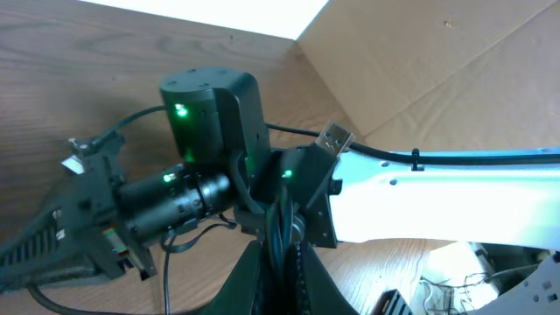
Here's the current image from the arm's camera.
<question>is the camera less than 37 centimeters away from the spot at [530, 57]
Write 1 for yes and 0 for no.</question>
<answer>0</answer>
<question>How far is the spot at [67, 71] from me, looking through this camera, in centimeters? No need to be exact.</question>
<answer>~40 centimeters.</answer>
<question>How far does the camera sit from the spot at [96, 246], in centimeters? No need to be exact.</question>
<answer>~18 centimeters.</answer>
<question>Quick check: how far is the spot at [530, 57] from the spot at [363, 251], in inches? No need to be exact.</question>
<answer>~23 inches.</answer>
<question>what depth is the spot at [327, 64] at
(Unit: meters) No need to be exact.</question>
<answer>~0.95 meters.</answer>
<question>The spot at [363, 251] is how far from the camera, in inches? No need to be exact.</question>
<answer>~24 inches.</answer>
